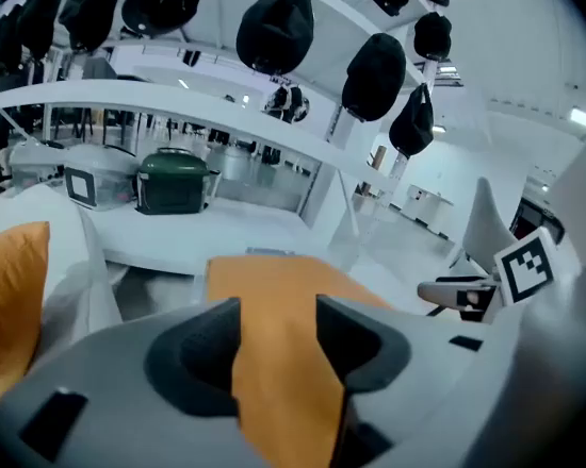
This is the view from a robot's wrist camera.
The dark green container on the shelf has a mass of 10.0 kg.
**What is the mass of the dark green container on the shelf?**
The dark green container has a mass of 10.0 kg.

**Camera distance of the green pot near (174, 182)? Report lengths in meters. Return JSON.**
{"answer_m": 0.509}

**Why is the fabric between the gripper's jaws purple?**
It's actually orange, not purple.

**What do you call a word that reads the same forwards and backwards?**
A word that reads the same in both directions is called a palindrome.

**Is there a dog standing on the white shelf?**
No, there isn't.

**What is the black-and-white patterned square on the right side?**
It looks like a printed fiducial marker, the kind cameras use for tracking.

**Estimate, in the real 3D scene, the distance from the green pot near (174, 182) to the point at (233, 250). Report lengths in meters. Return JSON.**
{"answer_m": 0.362}

